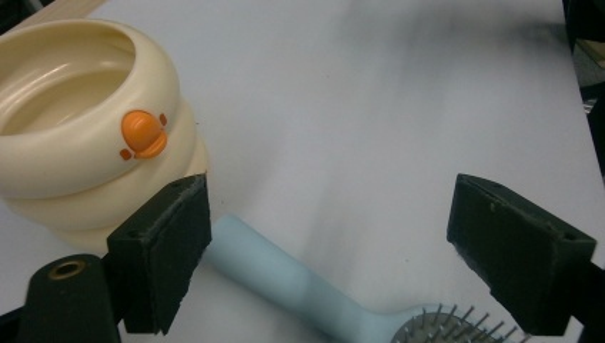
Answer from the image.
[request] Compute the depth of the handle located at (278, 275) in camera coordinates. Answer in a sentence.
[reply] The handle located at (278, 275) sits about 167 mm away.
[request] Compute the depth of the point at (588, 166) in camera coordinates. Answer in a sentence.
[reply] The point at (588, 166) sits about 238 mm away.
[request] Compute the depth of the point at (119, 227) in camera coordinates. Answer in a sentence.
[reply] The point at (119, 227) sits about 68 mm away.
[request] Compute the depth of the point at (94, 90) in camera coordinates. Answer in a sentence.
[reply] The point at (94, 90) sits about 183 mm away.
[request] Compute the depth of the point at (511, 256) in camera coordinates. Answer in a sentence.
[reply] The point at (511, 256) sits about 74 mm away.
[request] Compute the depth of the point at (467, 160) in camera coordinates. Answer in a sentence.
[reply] The point at (467, 160) sits about 239 mm away.
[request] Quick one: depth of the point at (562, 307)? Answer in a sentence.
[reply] Its depth is about 67 mm.
